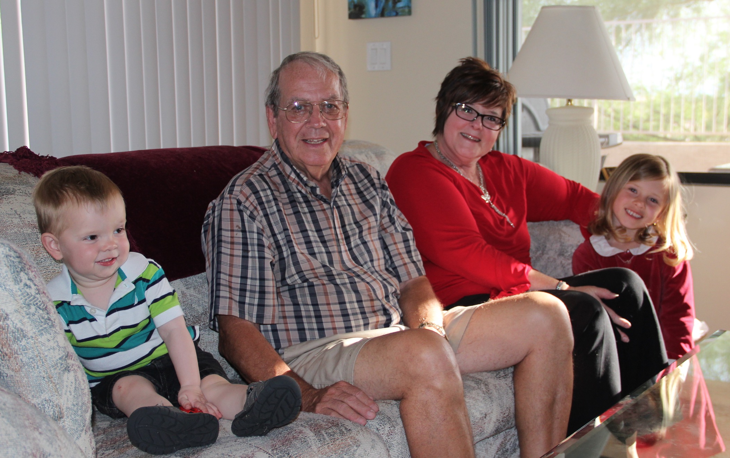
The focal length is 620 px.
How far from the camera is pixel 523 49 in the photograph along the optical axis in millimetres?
2396

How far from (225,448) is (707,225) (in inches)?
97.2

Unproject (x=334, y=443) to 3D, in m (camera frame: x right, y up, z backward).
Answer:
(-0.05, -0.35, -1.01)

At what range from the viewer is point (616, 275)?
1720mm

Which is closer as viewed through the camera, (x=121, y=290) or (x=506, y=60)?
(x=121, y=290)

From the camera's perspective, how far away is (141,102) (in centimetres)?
226

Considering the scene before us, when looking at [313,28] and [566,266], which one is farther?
[313,28]

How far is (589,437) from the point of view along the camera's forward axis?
1116 millimetres

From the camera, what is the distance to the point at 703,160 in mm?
3020

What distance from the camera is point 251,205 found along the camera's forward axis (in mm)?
1363

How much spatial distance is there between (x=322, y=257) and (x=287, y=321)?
0.17 m

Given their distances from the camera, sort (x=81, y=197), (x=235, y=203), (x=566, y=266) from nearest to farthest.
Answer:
(x=81, y=197) → (x=235, y=203) → (x=566, y=266)

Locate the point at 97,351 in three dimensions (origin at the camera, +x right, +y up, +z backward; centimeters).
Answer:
(-51, -23, -118)

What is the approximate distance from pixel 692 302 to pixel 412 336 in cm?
116

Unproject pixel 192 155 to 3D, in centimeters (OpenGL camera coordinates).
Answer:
(-45, 19, -159)

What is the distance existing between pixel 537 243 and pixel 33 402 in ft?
5.49

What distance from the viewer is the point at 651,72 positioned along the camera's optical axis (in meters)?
3.11

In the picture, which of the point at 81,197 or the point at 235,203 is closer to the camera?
the point at 81,197

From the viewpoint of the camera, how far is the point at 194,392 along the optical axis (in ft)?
3.79

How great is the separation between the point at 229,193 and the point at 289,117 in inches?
10.1

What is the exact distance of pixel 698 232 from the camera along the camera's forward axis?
2.72 metres

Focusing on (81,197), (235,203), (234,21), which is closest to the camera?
(81,197)

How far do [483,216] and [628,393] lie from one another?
637 mm
